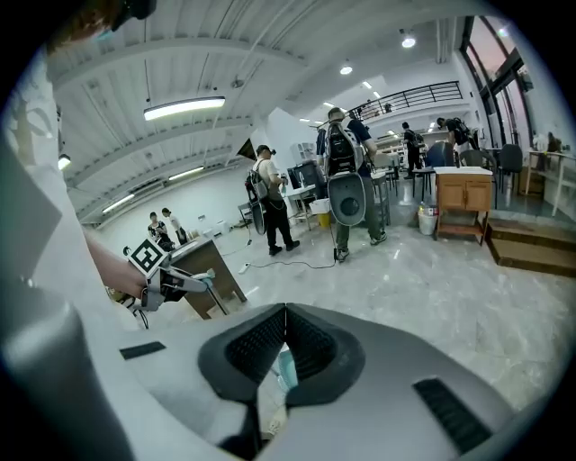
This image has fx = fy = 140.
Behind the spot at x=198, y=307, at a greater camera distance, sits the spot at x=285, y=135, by 2.42 m.
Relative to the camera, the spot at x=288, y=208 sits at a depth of 3.08 m.
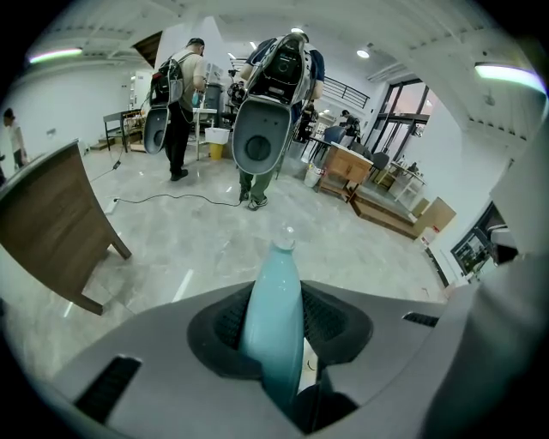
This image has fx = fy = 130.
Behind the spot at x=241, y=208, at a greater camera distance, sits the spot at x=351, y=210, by 0.64 m.
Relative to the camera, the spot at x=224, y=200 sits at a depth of 1.22 m.
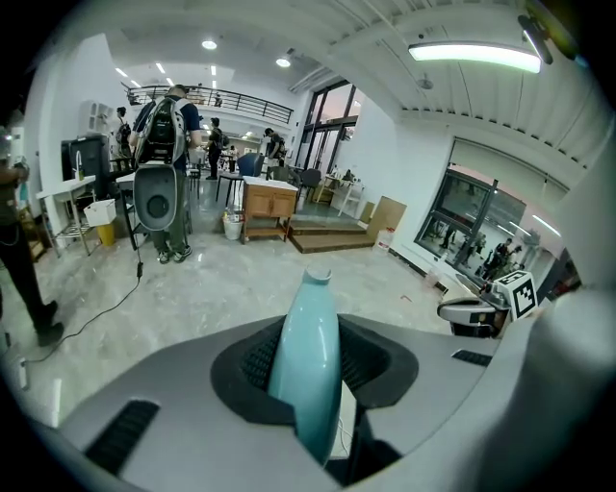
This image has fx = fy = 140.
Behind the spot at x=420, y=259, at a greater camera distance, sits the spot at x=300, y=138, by 3.02 m.
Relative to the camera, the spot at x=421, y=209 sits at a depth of 2.21 m.
